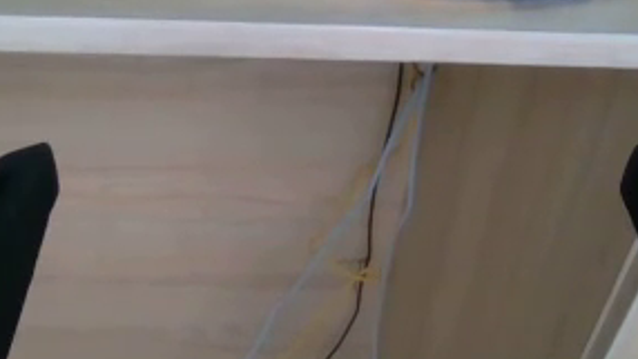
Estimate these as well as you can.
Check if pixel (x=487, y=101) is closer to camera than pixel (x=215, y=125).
yes
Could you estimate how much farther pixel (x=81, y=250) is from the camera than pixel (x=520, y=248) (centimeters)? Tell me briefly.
36 centimetres behind.
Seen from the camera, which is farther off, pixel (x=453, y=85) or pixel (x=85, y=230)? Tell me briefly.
It's pixel (x=85, y=230).
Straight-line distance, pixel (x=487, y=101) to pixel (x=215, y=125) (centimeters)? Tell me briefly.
Roughly 35 centimetres.
